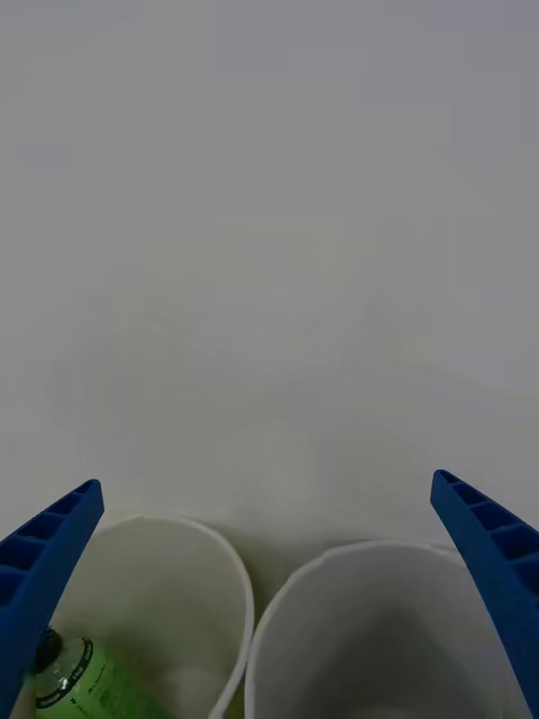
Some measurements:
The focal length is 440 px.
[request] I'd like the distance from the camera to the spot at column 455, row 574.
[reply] Approximately 340 millimeters.
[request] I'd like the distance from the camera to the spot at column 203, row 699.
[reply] Approximately 420 millimeters.
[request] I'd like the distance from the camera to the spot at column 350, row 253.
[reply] Approximately 267 millimeters.
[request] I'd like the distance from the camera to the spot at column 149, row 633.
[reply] Approximately 440 millimeters.
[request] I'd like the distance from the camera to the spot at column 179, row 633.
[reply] Approximately 439 millimeters.
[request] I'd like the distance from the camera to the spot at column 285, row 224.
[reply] Approximately 271 millimeters.
